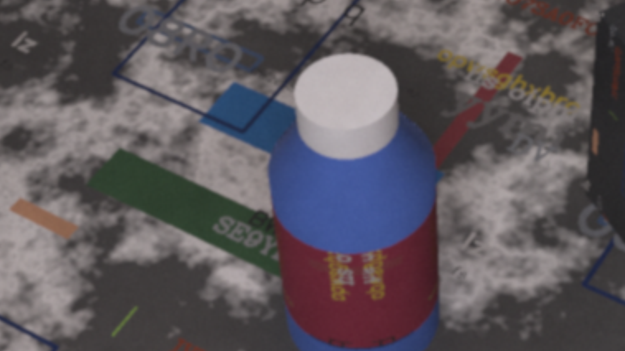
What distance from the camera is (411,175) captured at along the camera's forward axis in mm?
575

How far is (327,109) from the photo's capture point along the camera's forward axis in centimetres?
55.9

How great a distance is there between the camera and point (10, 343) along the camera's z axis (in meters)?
0.648

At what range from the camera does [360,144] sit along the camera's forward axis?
1.834 ft

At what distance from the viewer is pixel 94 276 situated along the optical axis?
66.4 centimetres

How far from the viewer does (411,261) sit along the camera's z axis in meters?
0.593
